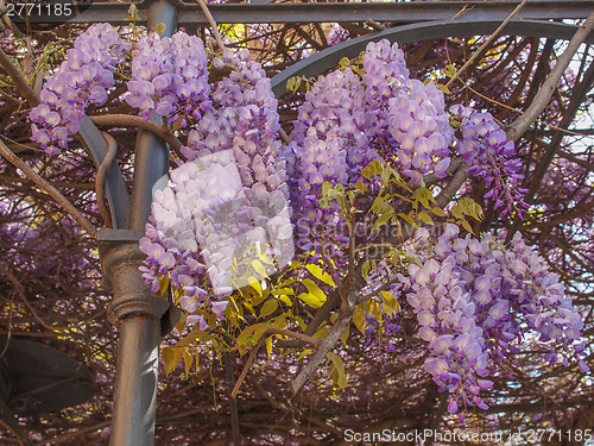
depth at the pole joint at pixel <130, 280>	133.6 cm
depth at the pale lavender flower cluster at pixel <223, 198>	125.1 cm
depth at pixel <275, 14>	171.7 cm
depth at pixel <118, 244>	134.9 cm
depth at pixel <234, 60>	141.2 cm
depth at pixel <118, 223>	140.4 cm
